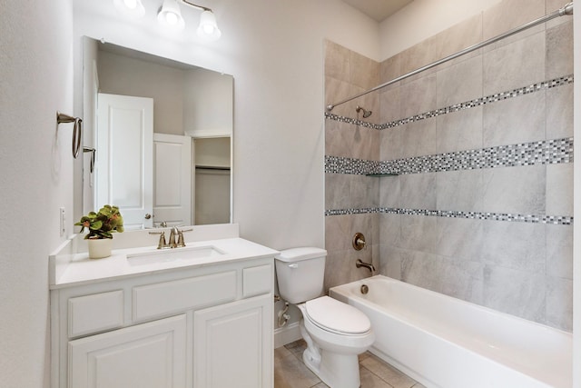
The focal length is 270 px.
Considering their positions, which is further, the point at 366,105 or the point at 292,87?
the point at 366,105

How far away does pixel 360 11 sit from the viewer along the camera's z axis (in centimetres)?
256

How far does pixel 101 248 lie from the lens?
4.27 ft

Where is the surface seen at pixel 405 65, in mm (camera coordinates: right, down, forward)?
(1089, -1213, 2514)

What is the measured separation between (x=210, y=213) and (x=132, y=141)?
63 cm

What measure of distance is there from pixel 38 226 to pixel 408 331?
1.96 metres

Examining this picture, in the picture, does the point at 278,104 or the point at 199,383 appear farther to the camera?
the point at 278,104

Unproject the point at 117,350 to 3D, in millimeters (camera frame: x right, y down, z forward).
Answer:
(-686, 619, 1052)

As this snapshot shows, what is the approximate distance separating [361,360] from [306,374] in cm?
44

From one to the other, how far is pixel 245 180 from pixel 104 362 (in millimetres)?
1231

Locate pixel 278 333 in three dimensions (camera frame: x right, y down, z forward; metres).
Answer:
(-0.10, 1.10, 2.10)

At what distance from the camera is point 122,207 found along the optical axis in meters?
1.52

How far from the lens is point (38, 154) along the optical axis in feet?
2.61

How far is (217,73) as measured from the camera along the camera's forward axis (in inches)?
71.1

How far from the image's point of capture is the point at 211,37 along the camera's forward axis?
68.4 inches

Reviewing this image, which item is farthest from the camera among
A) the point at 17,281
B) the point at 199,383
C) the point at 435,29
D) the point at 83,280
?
the point at 435,29

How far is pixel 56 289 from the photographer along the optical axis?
94 centimetres

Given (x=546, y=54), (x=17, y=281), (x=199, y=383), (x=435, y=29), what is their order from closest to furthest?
(x=17, y=281) < (x=199, y=383) < (x=546, y=54) < (x=435, y=29)

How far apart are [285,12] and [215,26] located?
2.27 ft

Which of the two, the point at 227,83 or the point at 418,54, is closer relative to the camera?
the point at 227,83

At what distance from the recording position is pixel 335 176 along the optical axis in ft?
7.84

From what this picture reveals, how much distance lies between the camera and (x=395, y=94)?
8.45ft

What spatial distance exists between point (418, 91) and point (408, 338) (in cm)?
201
